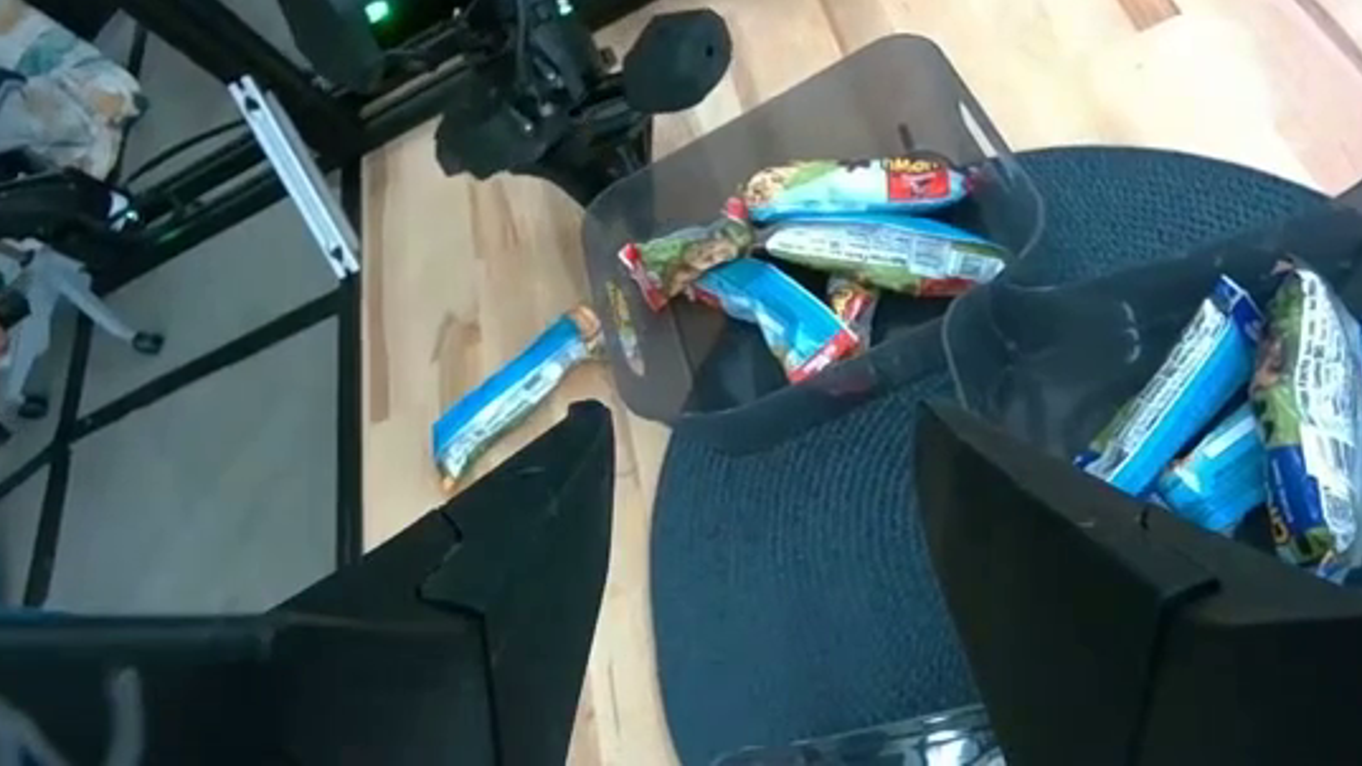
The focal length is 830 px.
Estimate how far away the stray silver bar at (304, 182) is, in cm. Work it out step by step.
Real size ≈ 15.4 cm
Edge pixels: (241, 77), (357, 271)
Apparent size = √((357 - 241)² + (271 - 77)²) = 226 px
Depth = focal length × real size / apparent size = 830 × 15.4 / 226 = 56.6 cm
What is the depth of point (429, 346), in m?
0.54
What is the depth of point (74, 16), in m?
2.78
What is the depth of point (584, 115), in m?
0.42
